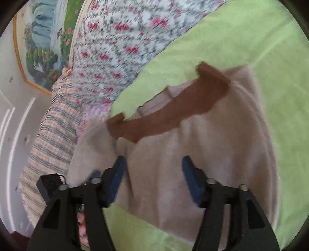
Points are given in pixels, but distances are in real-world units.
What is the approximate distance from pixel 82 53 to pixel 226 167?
1.945ft

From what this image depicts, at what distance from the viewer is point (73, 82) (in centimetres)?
59.4

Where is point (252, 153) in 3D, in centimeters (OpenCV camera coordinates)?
(9.4, 2.4, 8.2)

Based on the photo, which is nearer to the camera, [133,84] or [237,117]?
[237,117]

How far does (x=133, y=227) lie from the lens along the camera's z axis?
201mm

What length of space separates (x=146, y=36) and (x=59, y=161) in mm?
778

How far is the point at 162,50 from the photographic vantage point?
33.5cm

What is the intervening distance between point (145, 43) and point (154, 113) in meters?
0.245

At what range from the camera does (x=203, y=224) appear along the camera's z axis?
1.64 inches

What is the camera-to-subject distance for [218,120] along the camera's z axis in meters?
0.147

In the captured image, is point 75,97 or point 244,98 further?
point 75,97

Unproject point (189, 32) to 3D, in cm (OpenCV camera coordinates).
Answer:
(9.6, -25.5, 23.5)

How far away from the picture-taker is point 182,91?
0.239 metres

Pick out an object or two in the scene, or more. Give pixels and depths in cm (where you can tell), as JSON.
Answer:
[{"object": "brown neckband", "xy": [170, 114], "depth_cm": 24.8}, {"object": "floral pillows", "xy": [124, 38], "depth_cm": 31.1}, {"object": "striped blanket", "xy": [50, 131]}]

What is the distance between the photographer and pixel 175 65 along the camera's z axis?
0.287 meters

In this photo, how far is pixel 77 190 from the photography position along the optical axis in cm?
6.6

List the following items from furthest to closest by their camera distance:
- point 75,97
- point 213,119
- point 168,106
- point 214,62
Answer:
point 75,97 > point 168,106 > point 214,62 > point 213,119

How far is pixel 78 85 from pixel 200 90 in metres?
0.685
